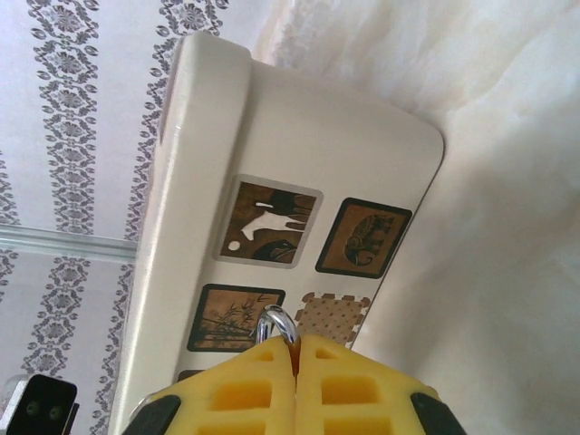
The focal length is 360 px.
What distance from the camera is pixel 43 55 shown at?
44.1 cm

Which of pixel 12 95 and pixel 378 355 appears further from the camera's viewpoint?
pixel 12 95

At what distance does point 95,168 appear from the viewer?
0.610 meters

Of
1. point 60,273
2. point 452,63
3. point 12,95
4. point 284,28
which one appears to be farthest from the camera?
point 60,273

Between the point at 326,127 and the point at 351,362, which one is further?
the point at 326,127

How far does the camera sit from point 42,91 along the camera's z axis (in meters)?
0.482

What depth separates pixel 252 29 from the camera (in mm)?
427

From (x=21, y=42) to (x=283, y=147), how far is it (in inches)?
19.72

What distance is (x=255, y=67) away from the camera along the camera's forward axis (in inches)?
3.64

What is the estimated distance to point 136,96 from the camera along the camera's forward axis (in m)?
0.499

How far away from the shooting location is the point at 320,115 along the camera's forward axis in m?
0.098

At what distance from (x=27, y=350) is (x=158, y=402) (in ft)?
2.612

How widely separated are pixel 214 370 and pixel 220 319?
45 millimetres

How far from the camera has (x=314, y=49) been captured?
23.7 centimetres

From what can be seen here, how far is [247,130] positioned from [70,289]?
816 mm

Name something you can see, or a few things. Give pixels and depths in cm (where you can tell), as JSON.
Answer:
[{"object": "white box", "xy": [299, 145], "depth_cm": 9.9}, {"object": "padlock", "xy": [277, 324]}]

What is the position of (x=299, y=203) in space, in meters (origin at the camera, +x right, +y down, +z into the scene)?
(0.003, -0.005, 0.107)

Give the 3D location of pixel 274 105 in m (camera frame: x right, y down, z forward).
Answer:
(-0.004, -0.030, 0.093)
